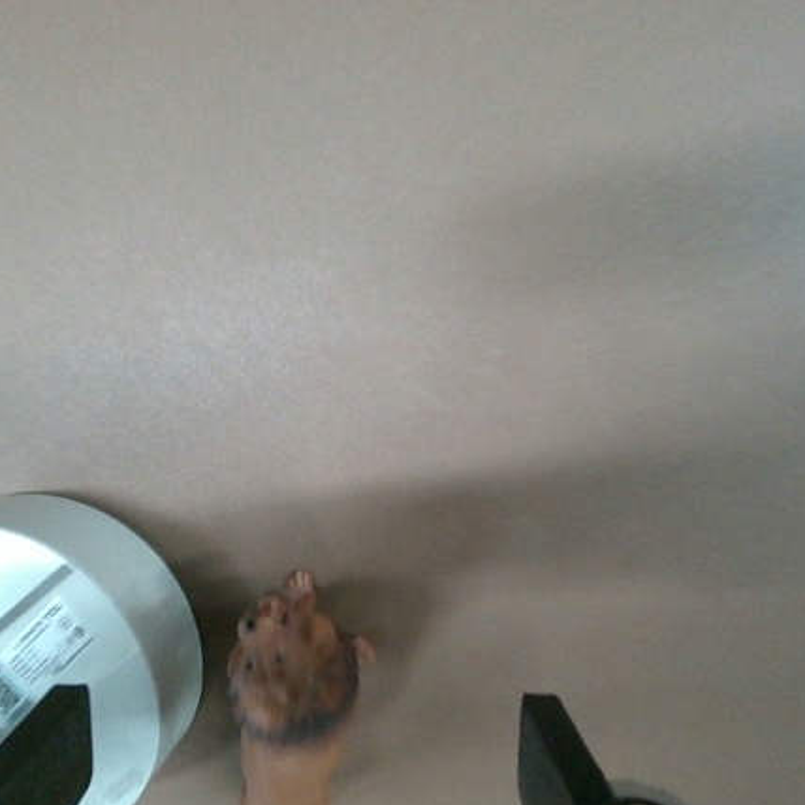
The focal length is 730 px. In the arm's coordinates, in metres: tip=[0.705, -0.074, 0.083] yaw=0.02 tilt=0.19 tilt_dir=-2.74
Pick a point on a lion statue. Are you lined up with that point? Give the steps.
Lion statue: pixel (290, 725)
Going straight down, the gripper lands at: (323, 696)
Gap right in the picture ≈ -0.006 m
Gap up in the picture ≈ -0.005 m
Picture right, in the arm's axes = (cos(yaw), sin(yaw)) = (cos(0.02), sin(0.02)) = (1.000, 0.020)
Picture up, in the arm's axes = (-sin(yaw), cos(yaw)) = (-0.020, 1.000)
Move = gap right * picture right + gap up * picture up = -0.006 * (1.000, 0.020) + (-0.005) * (-0.020, 1.000) = (-0.006, -0.005) m
Target = tip + move = (0.705, -0.074) + (-0.006, -0.005) = (0.699, -0.079) m
Length of the move = sqrt((-0.006)^2 + (-0.005)^2) = 0.008 m
Lined up (within 0.02 m)? 0.008 < 0.02, so yes
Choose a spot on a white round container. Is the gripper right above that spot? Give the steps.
White round container: pixel (8, 659)
Going straight down, the gripper lands at: (323, 696)
Gap right in the picture ≈ -0.117 m
Gap up in the picture ≈ -0.016 m, ignoring height (the point only appears above the landing spot because of the viewpoint)
Picture right, in the arm's axes = (cos(yaw), sin(yaw)) = (cos(0.02), sin(0.02)) = (1.000, 0.020)
Picture up, in the arm's axes = (-sin(yaw), cos(yaw)) = (-0.020, 1.000)
Move = gap right * picture right + gap up * picture up = -0.117 * (1.000, 0.020) + (-0.016) * (-0.020, 1.000) = (-0.117, -0.018) m
Target = tip + move = (0.705, -0.074) + (-0.117, -0.018) = (0.588, -0.092) m
Length of the move = sqrt((-0.117)^2 + (-0.018)^2) = 0.118 m
Lined up (within 0.02 m)? 0.118 >= 0.02, so no
